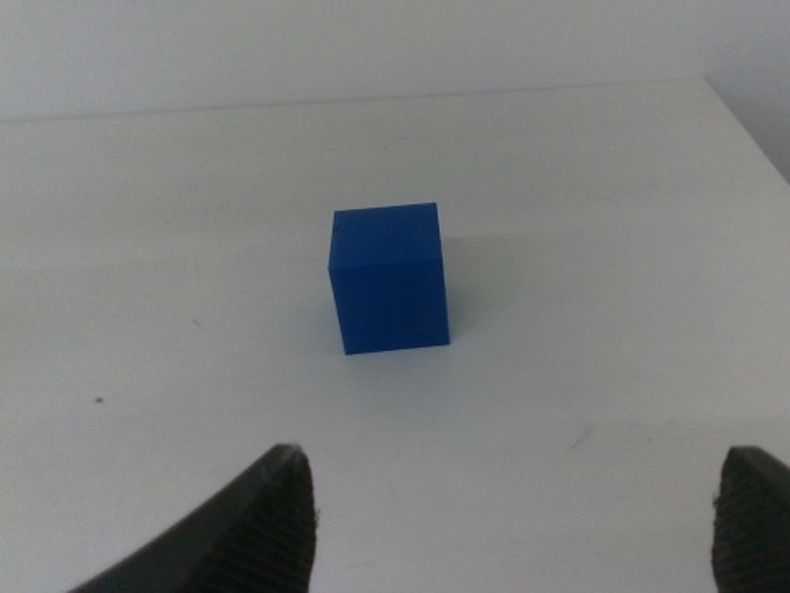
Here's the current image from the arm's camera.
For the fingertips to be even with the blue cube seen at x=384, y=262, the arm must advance 21.0 cm.
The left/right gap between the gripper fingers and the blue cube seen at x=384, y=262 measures 4.7 cm to the left.
